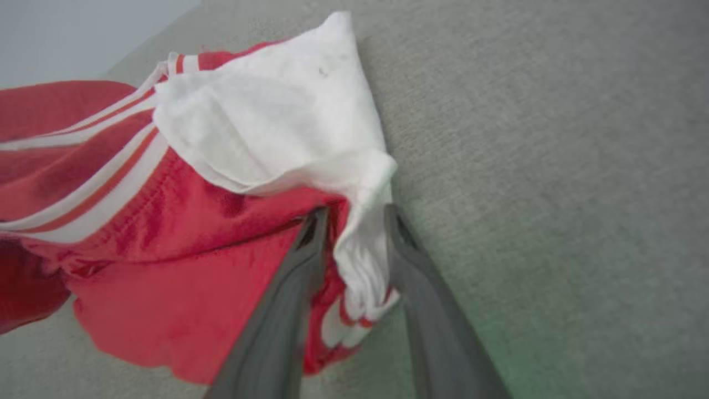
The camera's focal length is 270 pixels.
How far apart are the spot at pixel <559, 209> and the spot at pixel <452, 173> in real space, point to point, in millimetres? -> 39 mm
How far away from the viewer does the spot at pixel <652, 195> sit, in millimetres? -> 83 mm
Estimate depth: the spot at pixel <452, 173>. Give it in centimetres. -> 11.2 cm
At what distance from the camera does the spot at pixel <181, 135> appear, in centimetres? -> 10.9 cm
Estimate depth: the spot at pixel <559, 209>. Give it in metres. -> 0.093 m
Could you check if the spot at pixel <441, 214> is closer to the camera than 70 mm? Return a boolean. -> False
